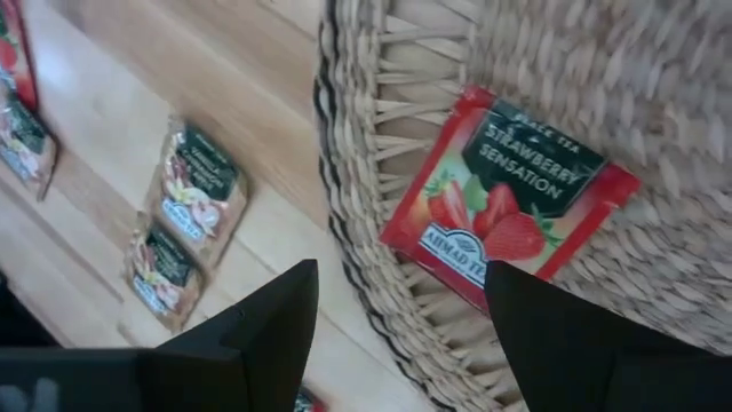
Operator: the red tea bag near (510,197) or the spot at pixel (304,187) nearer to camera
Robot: the red tea bag near (510,197)
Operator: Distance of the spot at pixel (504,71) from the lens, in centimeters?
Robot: 13 centimeters
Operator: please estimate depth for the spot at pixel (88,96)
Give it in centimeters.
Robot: 24 centimeters
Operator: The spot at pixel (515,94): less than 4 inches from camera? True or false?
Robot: false
